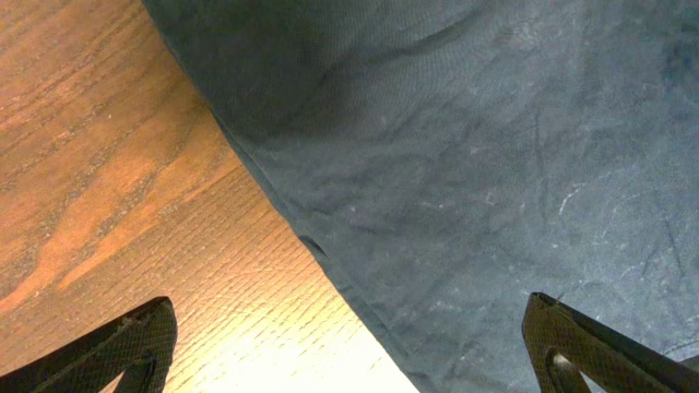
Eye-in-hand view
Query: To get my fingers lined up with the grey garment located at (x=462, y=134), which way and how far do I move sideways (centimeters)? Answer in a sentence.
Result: The sideways correction needed to align the end effector with the grey garment located at (x=462, y=134) is 7 cm right.
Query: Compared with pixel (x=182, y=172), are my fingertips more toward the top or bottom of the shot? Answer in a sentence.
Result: The fingertips are nearer the bottom of the shot than pixel (x=182, y=172).
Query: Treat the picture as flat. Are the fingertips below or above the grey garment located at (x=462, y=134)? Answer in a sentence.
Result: In the picture, the fingertips are below the grey garment located at (x=462, y=134).
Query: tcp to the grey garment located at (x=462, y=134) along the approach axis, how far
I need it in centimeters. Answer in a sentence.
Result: To be level with the grey garment located at (x=462, y=134), the gripper must still advance 13 cm.
